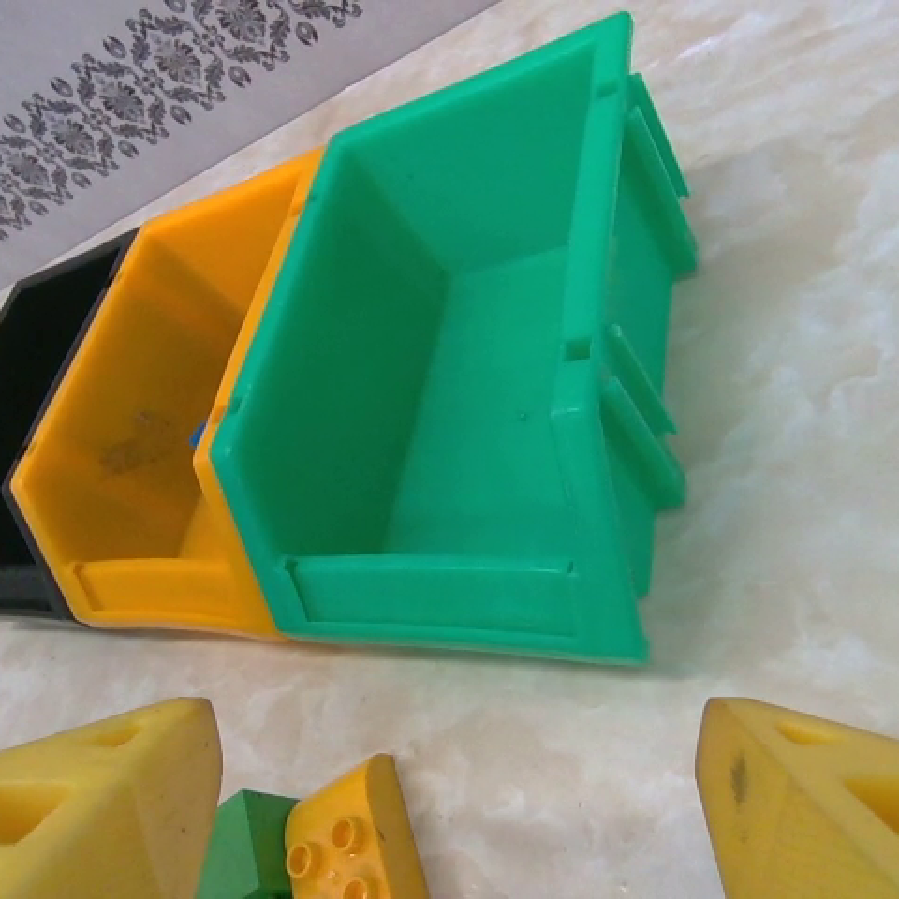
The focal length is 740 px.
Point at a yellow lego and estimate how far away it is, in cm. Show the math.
Location: (349, 838)
Opposite edges: (287, 855), (408, 824)
Apparent size = √((408 - 287)² + (855 - 824)²) = 125 px
True size ≈ 3.5 cm
Distance = focal length · true size / apparent size = 740 · 3.5 / 125 = 20.7 cm
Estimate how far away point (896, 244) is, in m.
0.22
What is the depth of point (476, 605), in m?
0.20
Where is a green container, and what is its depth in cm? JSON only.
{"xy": [448, 472], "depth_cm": 27.2}
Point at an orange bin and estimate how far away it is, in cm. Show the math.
Location: (120, 504)
Opposite edges: (140, 626), (174, 211)
Apparent size = √((174 - 140)² + (626 - 211)²) = 416 px
True size ≈ 18.1 cm
Distance = focal length · true size / apparent size = 740 · 18.1 / 416 = 32.2 cm
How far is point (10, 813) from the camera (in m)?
0.07
